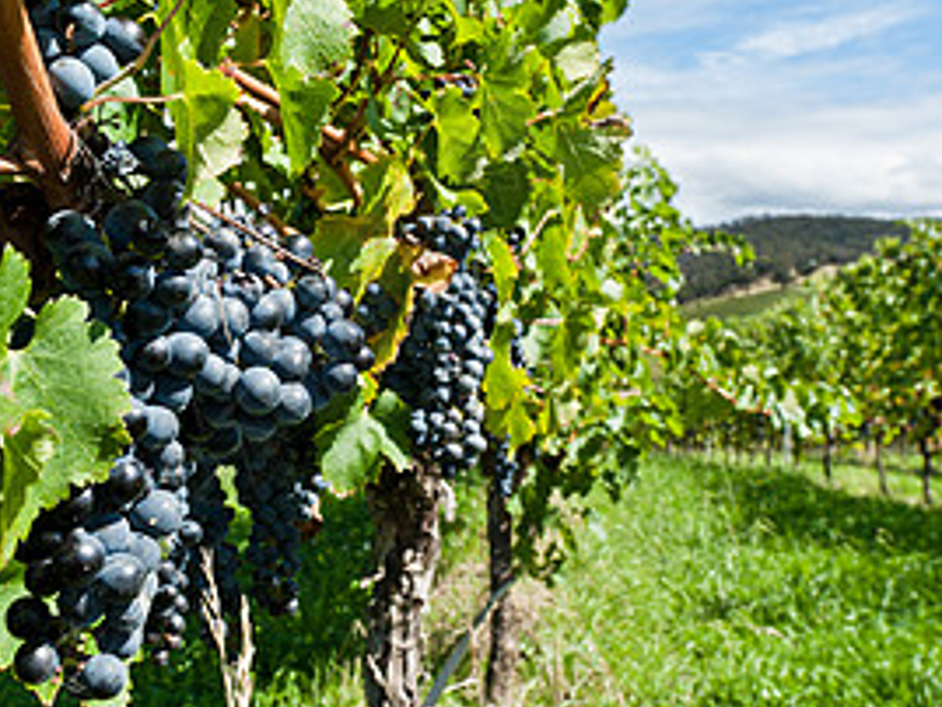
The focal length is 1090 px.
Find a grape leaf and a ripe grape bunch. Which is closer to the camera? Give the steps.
Grape leaf: at (8, 383), depth: about 32.2 cm
Ripe grape bunch: at (190, 411), depth: about 43.0 cm
Comparison: 32.2 < 43.0
Answer: grape leaf
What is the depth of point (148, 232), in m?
0.37
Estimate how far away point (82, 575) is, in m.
0.36
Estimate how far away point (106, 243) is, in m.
0.37
